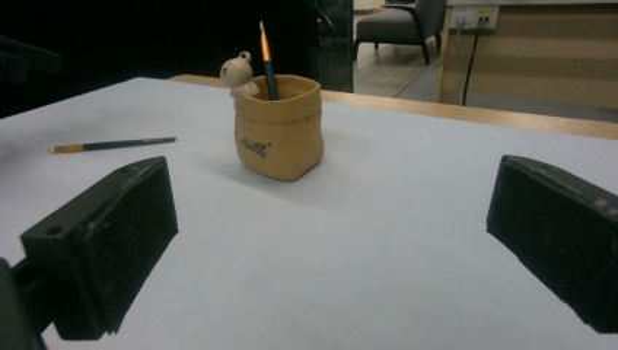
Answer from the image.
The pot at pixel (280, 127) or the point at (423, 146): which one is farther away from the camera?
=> the point at (423, 146)
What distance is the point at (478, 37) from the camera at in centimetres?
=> 131.6 centimeters
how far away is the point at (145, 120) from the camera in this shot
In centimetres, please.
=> 45.0 centimeters
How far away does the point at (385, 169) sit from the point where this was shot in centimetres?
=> 29.4 centimeters
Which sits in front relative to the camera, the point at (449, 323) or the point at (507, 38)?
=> the point at (449, 323)
